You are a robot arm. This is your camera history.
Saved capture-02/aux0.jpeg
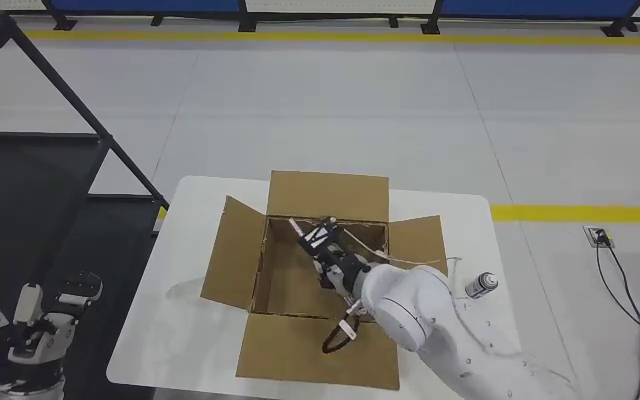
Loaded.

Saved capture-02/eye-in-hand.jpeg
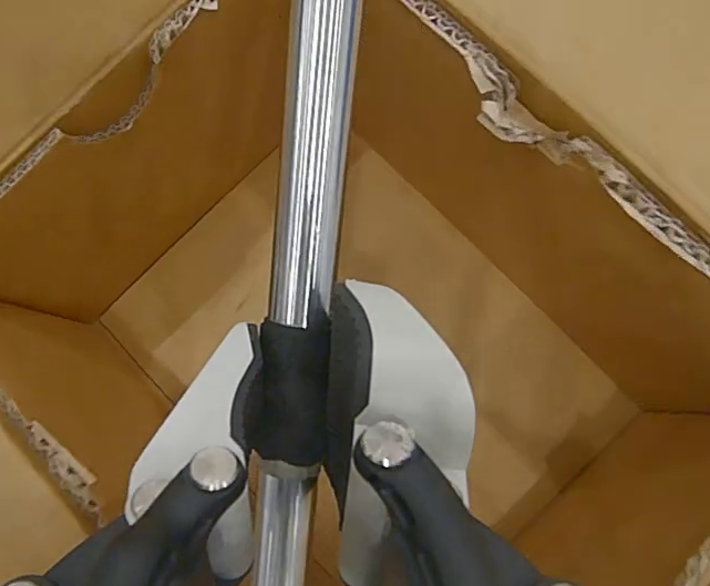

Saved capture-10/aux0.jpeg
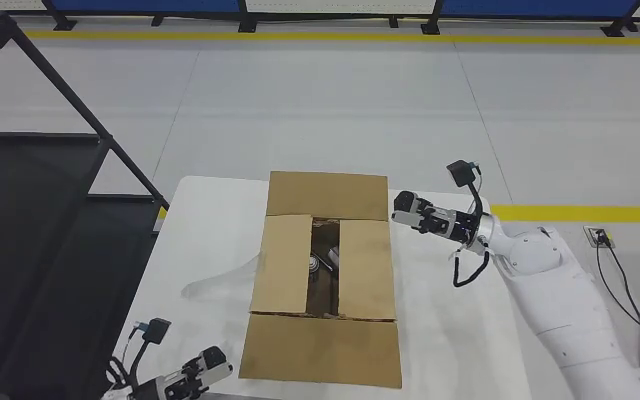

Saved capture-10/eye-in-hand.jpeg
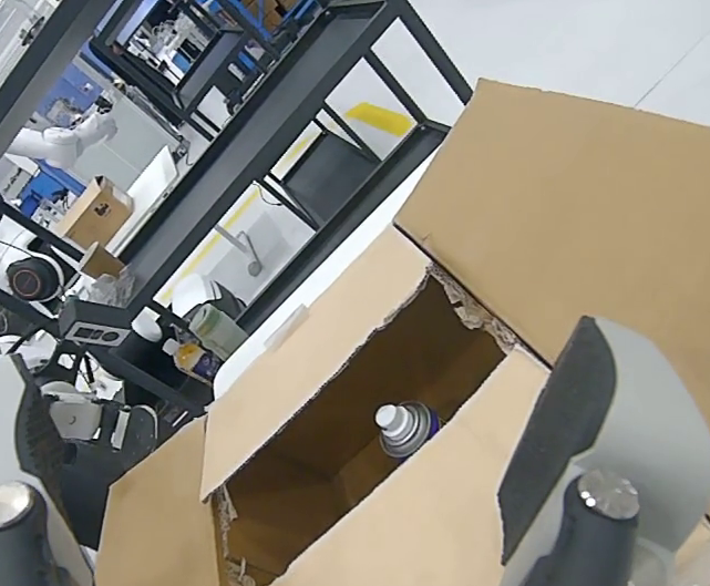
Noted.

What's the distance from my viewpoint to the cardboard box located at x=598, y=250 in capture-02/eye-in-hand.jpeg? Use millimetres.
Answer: 243
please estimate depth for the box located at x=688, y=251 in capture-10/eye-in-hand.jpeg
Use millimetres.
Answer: 214
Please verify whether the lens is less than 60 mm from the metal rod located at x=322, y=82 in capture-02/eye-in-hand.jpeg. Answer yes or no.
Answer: no
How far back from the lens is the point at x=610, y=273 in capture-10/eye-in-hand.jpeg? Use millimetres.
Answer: 240
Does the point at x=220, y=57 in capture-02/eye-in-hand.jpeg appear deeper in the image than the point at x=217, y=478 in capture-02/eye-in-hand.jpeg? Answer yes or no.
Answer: yes
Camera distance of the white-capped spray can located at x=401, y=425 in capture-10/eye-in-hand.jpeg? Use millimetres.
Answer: 339
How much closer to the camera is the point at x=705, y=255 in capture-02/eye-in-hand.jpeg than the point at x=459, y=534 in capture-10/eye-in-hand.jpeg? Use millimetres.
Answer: 33
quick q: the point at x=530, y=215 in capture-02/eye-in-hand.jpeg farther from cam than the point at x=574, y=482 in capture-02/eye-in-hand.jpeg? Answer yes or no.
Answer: no
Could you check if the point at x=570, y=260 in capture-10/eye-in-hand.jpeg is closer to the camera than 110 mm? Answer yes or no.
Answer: no
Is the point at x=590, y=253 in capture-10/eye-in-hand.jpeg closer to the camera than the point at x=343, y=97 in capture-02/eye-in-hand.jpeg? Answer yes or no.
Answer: no
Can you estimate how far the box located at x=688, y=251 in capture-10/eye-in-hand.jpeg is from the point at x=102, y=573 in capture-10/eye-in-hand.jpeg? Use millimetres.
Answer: 428
